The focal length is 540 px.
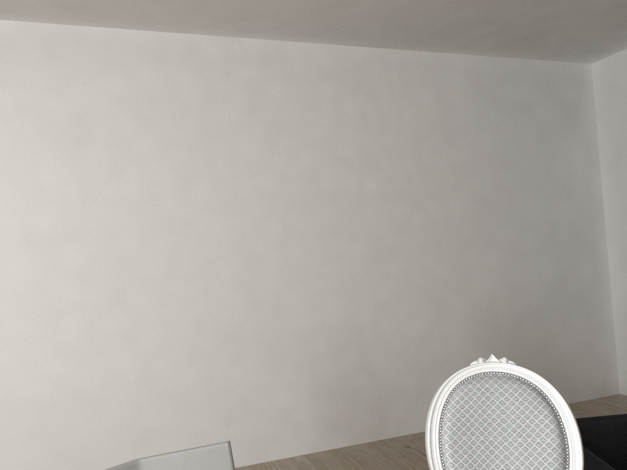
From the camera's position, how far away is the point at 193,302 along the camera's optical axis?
2905mm

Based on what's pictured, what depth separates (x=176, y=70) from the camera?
2948 mm

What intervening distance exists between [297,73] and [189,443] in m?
2.15

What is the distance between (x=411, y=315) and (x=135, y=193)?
1758 mm

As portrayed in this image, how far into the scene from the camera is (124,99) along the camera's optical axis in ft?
9.35

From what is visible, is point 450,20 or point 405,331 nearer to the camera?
point 450,20

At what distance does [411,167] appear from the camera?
339 cm

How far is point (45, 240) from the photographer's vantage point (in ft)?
8.81

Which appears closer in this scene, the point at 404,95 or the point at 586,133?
the point at 404,95

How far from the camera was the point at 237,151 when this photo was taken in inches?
119

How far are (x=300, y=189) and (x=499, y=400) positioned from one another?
6.58ft

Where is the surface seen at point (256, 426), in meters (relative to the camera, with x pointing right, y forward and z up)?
(-0.31, 2.98, -1.05)

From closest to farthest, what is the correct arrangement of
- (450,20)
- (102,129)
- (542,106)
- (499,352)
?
1. (102,129)
2. (450,20)
3. (499,352)
4. (542,106)

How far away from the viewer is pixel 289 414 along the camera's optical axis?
9.99ft

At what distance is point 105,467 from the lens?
2.72 meters

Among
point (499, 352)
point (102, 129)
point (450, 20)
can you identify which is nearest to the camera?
point (102, 129)

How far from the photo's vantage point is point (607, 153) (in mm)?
3844

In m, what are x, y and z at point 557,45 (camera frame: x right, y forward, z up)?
(1.58, 3.52, 1.23)

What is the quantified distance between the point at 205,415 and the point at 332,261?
110 centimetres

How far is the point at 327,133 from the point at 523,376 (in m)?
2.15

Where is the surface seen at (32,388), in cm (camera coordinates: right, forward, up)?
(-136, 263, -75)

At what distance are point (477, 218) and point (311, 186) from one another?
1.15m

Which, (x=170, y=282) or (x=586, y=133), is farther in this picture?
(x=586, y=133)
